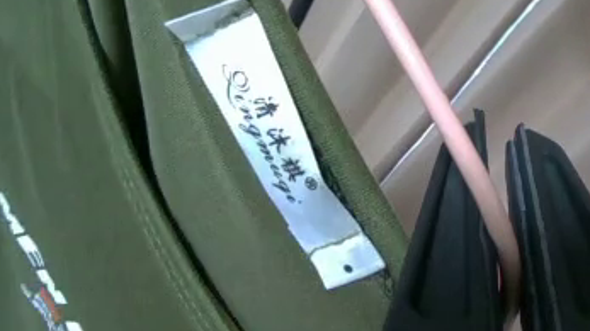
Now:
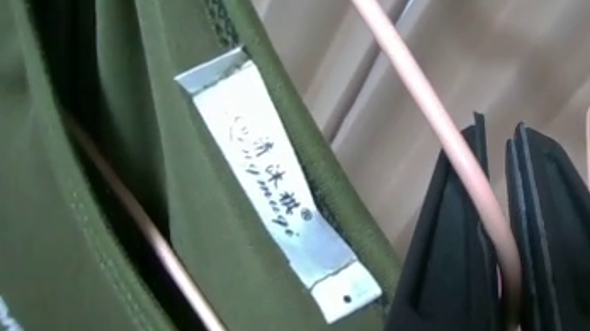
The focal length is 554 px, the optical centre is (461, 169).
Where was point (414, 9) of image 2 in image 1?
[538, 12]
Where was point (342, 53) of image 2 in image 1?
[447, 46]
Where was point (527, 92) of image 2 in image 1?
out of view
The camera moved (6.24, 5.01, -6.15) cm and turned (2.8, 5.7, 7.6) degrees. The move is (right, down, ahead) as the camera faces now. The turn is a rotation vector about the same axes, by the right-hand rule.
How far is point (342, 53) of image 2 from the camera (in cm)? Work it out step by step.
In image 1: (447, 46)
Lens distortion: small
Corrected for the turn = (447, 46) rotated by (-2.8, -5.7, -7.6) degrees = (378, 80)
Parallax in x = 378 − 342 = 36 px
Pixels from centre = 378 − 461 = -83 px
Depth = (focal length × move right − pixels from centre × move ahead) / parallax = (554 × 6.24 − (-83) × (-6.15)) / 36 = (3456.96 − 510.45) / 36 = 2946.51 / 36 = 81.8 cm
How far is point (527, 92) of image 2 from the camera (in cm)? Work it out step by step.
In image 1: out of view, so can't triangulate
Depth by eye ≈ 72.3 cm
